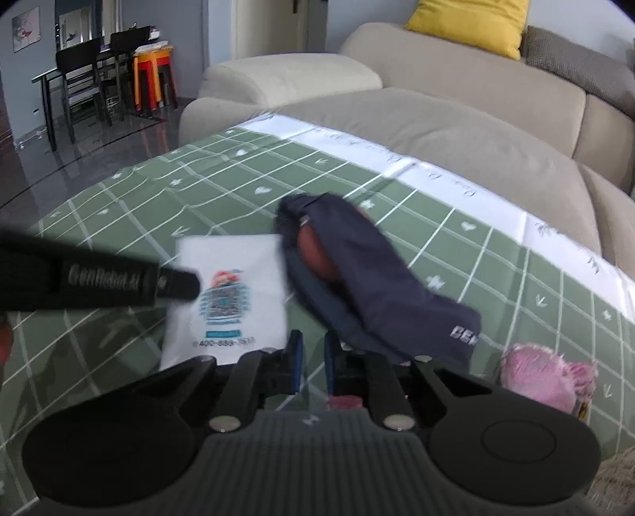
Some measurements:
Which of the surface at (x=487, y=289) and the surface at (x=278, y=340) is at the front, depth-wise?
The surface at (x=278, y=340).

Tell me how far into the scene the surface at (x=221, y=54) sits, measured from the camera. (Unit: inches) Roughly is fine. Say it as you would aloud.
Sixty-seven inches.

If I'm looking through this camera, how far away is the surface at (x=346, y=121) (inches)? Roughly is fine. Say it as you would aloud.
Nineteen inches.

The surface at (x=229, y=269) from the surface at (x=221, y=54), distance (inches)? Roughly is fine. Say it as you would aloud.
Ninety inches.

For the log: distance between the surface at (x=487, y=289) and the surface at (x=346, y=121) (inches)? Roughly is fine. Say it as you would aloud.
Sixteen inches.

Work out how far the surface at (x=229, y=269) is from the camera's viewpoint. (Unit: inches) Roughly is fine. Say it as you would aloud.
Seven inches.

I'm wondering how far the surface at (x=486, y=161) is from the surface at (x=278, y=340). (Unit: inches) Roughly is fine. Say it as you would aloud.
Seventeen inches.

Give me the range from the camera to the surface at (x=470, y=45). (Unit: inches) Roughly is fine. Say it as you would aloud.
Twenty-eight inches.

